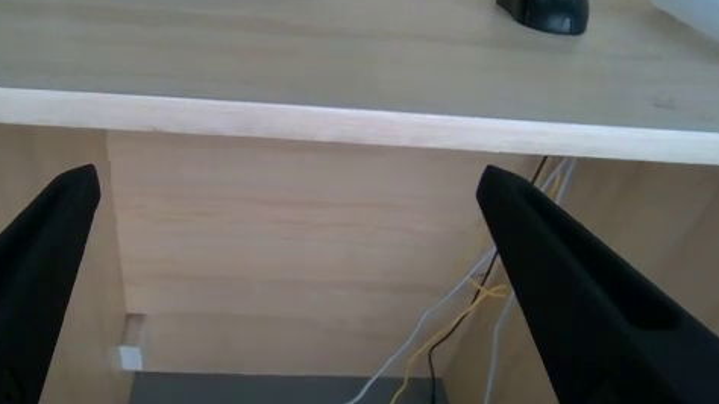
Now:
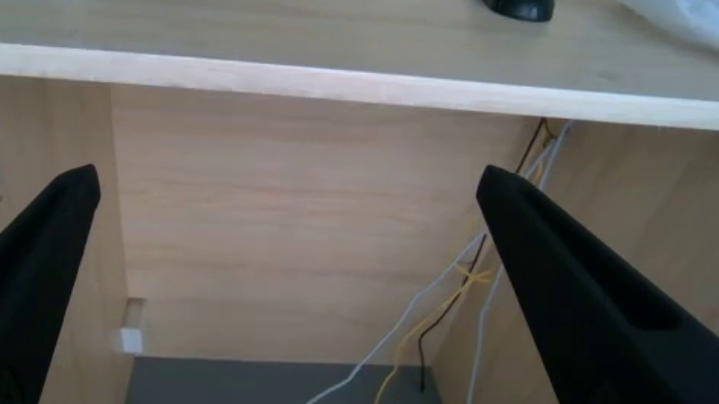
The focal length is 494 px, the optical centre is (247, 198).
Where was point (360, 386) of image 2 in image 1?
[371, 400]
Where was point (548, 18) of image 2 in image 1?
[582, 31]
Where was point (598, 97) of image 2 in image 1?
[657, 136]
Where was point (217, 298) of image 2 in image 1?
[220, 312]
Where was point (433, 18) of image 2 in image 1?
[452, 34]
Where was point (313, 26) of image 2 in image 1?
[318, 48]
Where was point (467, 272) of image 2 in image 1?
[479, 285]
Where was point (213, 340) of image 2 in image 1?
[216, 354]
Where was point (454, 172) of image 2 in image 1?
[466, 182]
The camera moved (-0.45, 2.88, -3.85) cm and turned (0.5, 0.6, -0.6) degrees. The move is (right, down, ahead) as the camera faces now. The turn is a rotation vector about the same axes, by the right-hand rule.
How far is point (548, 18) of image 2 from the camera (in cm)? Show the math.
Match in image 1: (582, 31)
Lens distortion: too large to triangulate
Estimated depth: about 39.2 cm
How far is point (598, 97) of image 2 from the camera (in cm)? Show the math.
Match in image 1: (657, 136)
Lens distortion: too large to triangulate
Estimated depth: about 25.4 cm
